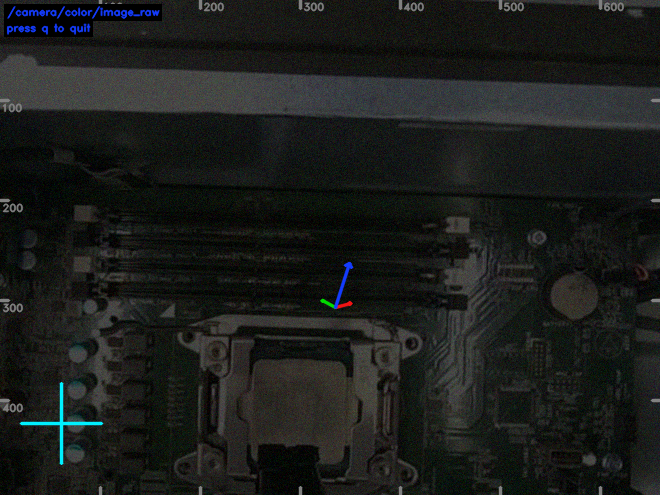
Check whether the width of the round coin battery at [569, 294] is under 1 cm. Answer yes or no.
No
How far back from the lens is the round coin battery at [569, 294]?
22.6 cm
